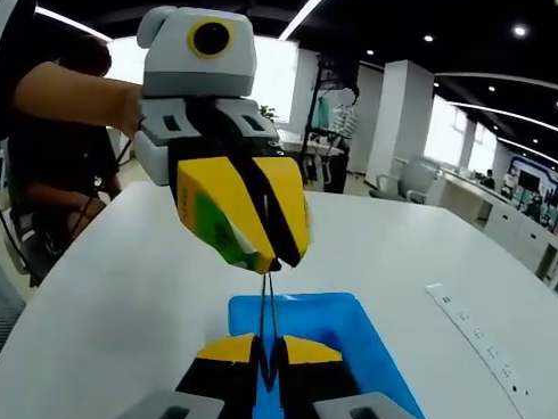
Camera-to-spot at x=182, y=116 range?
0.117 metres
Give me the range from the camera to the spot at x=409, y=90.
3.336 metres
What is the depth value of the spot at x=170, y=218?
0.422 metres
What distance is there between the spot at x=267, y=100 and the spot at x=182, y=116?
4.385 metres
Which one is more distant from the lens: the spot at x=383, y=140 or the spot at x=240, y=67?
the spot at x=383, y=140
